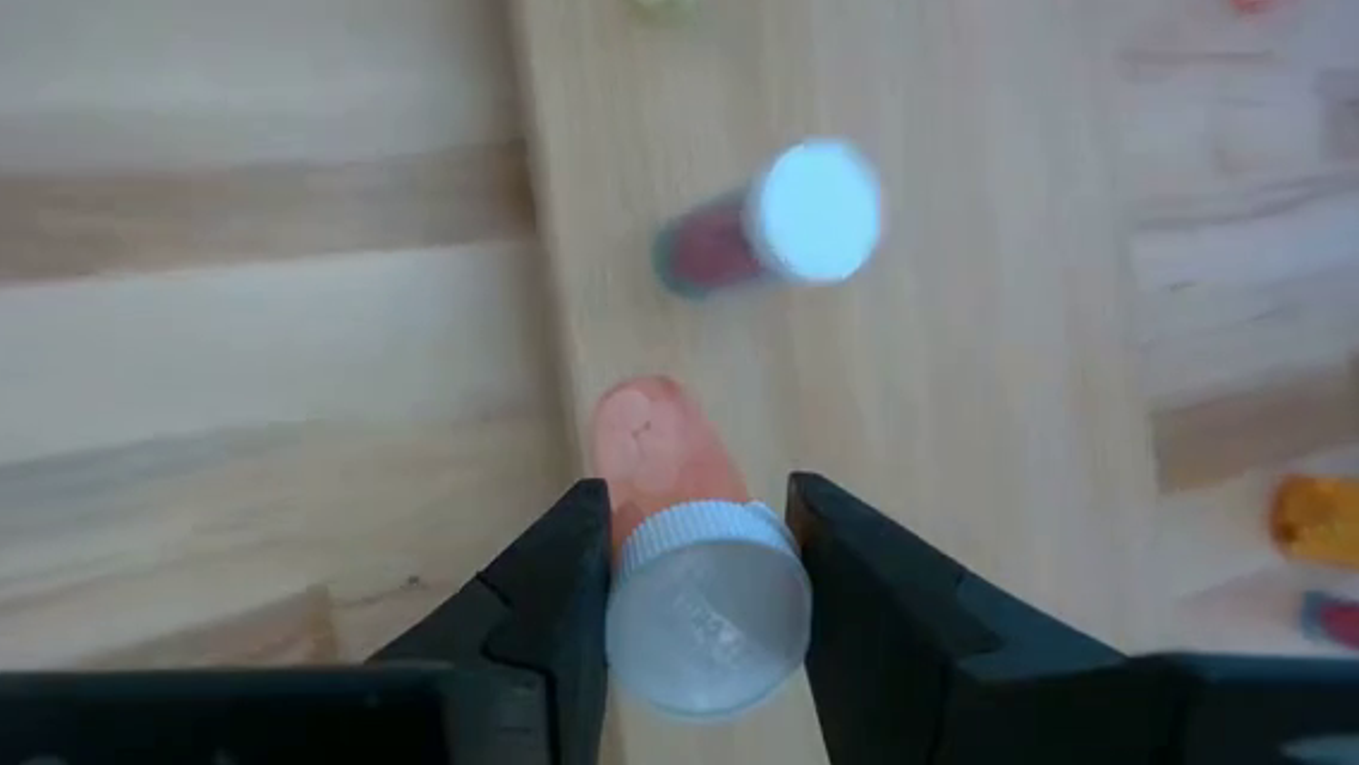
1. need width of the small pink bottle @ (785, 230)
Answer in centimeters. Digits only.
2.1
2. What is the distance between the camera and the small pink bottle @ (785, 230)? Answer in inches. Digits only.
5.6
